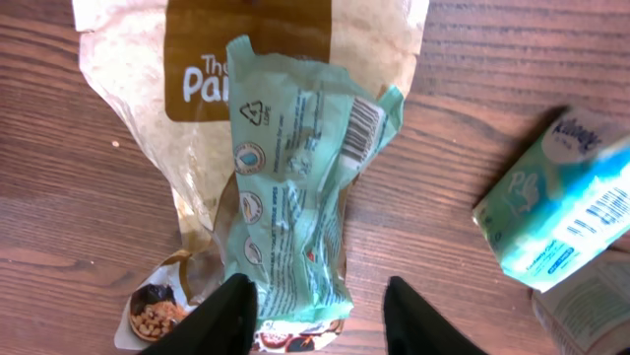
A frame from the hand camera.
Question: From this vantage point, how far off is the point at (266,177)?
Options: 4.7 inches | 2.6 inches
Answer: 4.7 inches

Question: Ranking the point at (527,197) and the point at (113,323) by distance from the camera, which comes out farther?
Options: the point at (113,323) | the point at (527,197)
Answer: the point at (113,323)

Question: Please give distance of the point at (374,115) from the point at (19,155).
Options: 15.9 inches | 8.7 inches
Answer: 8.7 inches

Question: Tell me the distance from the viewpoint to the point at (19,155).
Options: 3.9 inches | 7.8 inches
Answer: 7.8 inches

Question: What distance separates the point at (374,115) from the camera?
Options: 5.1 inches | 15.8 inches | 8.9 inches
Answer: 5.1 inches

